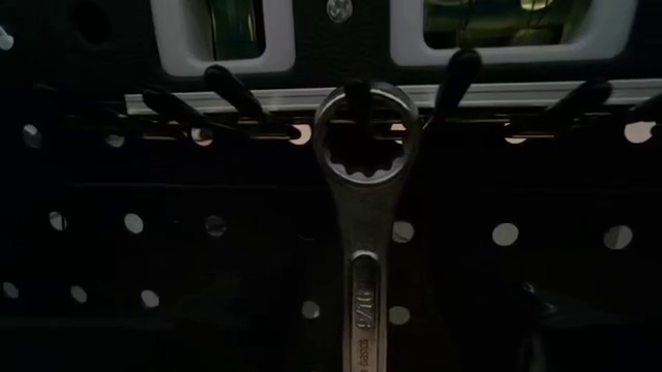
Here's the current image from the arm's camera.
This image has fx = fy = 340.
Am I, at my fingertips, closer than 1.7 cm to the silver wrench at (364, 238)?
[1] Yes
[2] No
[2] No
